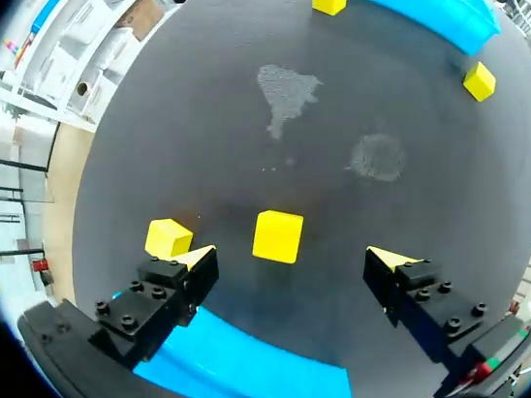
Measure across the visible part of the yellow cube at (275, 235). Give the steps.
True size ≈ 3.0 cm
Edges: (254, 232), (298, 239)
Size in the image = sqrt((298 - 254)^2 + (239 - 232)^2) = 45 px
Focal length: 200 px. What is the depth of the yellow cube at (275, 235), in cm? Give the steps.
Distance = focal length * true size / size in the image = 200 * 3.0 / 45 = 13.3 cm
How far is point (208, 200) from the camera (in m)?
0.166
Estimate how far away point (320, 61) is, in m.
0.172
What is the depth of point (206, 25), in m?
0.193
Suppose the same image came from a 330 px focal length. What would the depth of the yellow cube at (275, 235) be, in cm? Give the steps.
Distance = focal length * true size / size in the image = 330 * 3.0 / 45 = 22.0 cm
